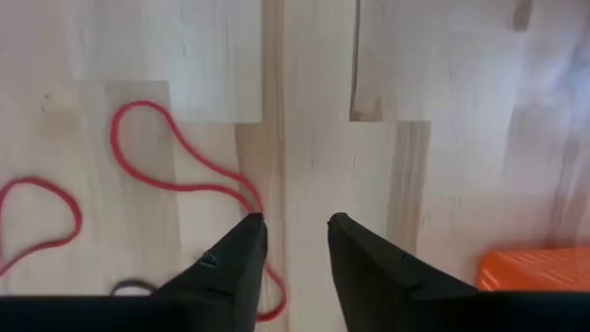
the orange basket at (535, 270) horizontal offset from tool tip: Right by 121 mm
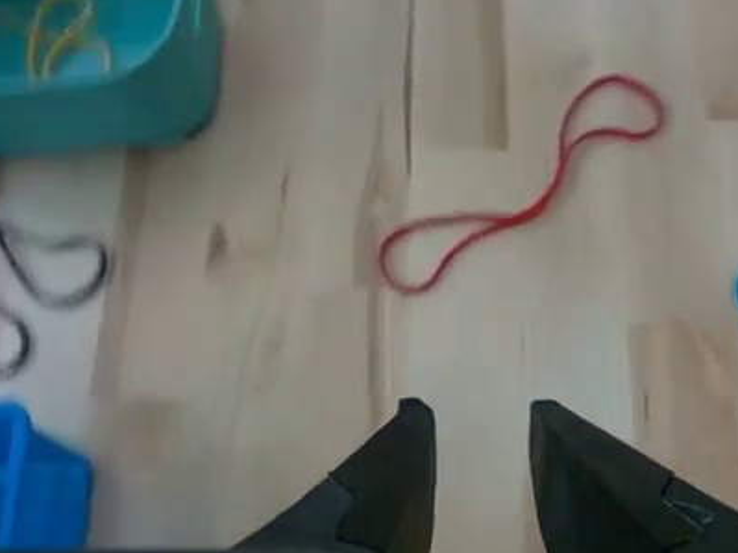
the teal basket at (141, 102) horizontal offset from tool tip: Left by 125 mm
